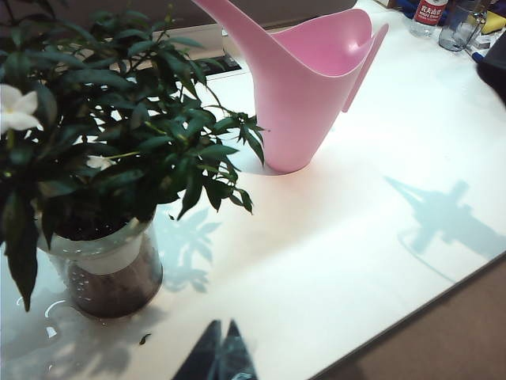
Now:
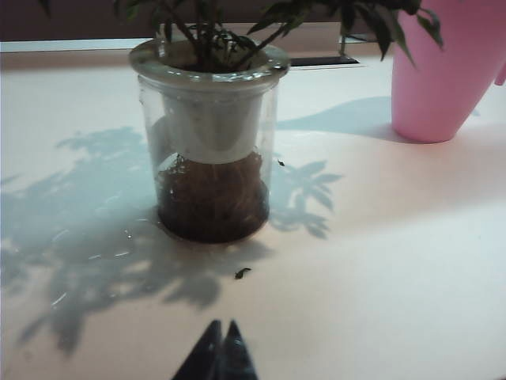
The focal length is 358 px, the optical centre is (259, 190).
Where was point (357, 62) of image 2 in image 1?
[239, 67]
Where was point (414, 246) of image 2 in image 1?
[267, 286]
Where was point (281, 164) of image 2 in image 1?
[172, 218]
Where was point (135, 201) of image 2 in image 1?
[51, 284]
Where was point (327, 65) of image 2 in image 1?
[212, 74]
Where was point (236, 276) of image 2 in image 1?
[140, 343]
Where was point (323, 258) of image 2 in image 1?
[204, 311]
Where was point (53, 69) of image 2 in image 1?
out of view
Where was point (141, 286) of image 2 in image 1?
[71, 366]
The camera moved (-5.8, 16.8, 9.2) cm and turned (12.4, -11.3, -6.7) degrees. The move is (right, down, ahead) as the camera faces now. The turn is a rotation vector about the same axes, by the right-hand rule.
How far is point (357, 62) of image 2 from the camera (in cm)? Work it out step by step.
Same point in image 1: (239, 67)
Lens distortion: small
Corrected for the turn = (239, 67) rotated by (-12.4, 11.3, 6.7) degrees = (319, 151)
Shift in y = 151 - 62 = 89 px
Pixels from centre = 151 - 190 = -39 px
Depth = (focal length × move down - pixels from centre × move ahead) / shift = (358 × 16.8 - (-39) × 9.2) / 89 = (6014.4 - (-358.8)) / 89 = 6373.2 / 89 = 71.6 cm
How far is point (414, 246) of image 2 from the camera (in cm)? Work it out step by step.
Same point in image 1: (267, 286)
Lens distortion: small
Corrected for the turn = (267, 286) rotated by (-12.4, 11.3, 6.7) degrees = (325, 384)
Shift in y = 384 - 246 = 138 px
Pixels from centre = 384 - 190 = 194 px
Depth = (focal length × move down - pixels from centre × move ahead) / shift = (358 × 16.8 - 194 × 9.2) / 138 = (6014.4 - 1784.8) / 138 = 4229.6 / 138 = 30.6 cm
